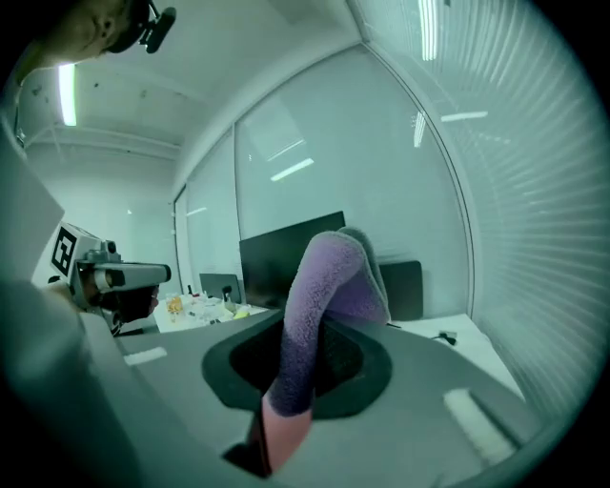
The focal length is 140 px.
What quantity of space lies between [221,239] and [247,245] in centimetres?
60.5

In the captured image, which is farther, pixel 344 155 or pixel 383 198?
pixel 344 155

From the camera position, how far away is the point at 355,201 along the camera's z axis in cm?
62.4

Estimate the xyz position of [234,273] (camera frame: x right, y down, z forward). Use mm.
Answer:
(-561, 263, 1109)

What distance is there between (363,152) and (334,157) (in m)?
0.148

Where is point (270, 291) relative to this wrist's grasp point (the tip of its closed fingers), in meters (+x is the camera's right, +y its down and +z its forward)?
(-0.155, 0.192, 0.570)

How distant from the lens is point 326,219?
1.700ft

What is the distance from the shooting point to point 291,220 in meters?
0.808

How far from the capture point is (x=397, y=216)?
0.535 metres

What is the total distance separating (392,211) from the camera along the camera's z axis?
1.792 ft

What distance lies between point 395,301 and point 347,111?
95.3cm

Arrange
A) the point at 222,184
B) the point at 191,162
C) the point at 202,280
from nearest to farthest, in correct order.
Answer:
the point at 222,184
the point at 202,280
the point at 191,162

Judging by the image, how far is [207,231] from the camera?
137.2cm

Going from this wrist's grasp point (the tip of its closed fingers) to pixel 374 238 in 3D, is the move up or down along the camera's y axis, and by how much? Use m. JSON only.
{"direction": "up", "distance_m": 0.063}

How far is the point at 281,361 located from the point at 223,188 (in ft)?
4.656

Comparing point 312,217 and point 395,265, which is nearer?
point 395,265

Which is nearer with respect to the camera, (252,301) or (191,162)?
(252,301)

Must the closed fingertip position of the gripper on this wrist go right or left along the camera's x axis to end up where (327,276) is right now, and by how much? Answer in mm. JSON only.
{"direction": "right", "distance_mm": 22}

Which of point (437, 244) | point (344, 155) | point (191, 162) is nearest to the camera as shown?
point (437, 244)

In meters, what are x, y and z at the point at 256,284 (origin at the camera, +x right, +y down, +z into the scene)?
(-0.247, 0.231, 0.733)

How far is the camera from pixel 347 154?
0.627 m

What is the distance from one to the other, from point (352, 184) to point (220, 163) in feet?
4.267

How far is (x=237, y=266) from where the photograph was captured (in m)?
1.082

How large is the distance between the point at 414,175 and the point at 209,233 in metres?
1.688

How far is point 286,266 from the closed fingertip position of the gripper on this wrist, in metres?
0.521

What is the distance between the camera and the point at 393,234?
0.548m

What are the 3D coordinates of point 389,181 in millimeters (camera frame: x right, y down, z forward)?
(367, -255, 542)
